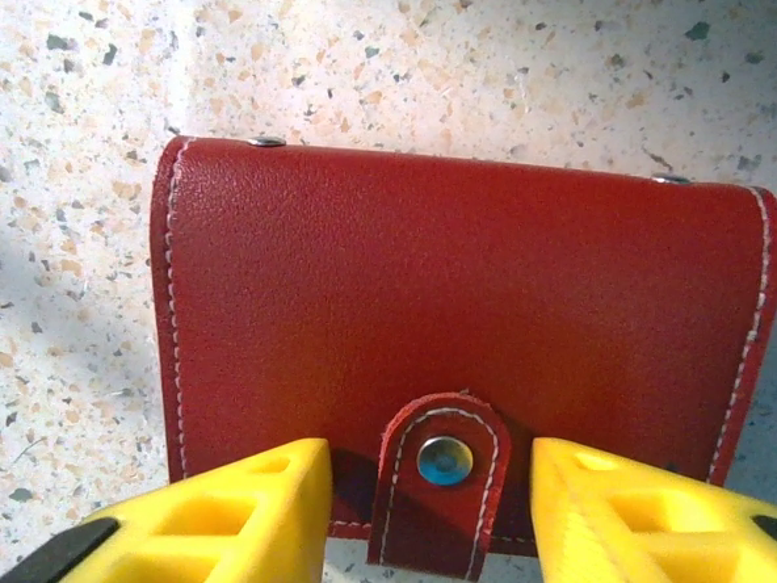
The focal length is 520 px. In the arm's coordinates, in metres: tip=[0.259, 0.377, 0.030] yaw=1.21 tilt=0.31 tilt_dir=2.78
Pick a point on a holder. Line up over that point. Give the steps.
Holder: at (460, 296)
Spot straight below the gripper: (429, 464)
Gap right in the picture ≈ 0.006 m
Gap up in the picture ≈ 0.032 m
Picture right, in the arm's axes = (cos(yaw), sin(yaw)) = (cos(1.21), sin(1.21)) = (0.353, 0.936)
Picture up, in the arm's axes = (-sin(yaw), cos(yaw)) = (-0.936, 0.353)
Move = gap right * picture right + gap up * picture up = 0.006 * (0.353, 0.936) + 0.032 * (-0.936, 0.353) = (-0.028, 0.017) m
New position = tip + move = (0.259, 0.377) + (-0.028, 0.017) = (0.231, 0.394) m
Length of the move = sqrt((-0.028)^2 + 0.017^2) = 0.033 m
Lined up to begin with (within 0.02 m)? 0.033 >= 0.02, so no
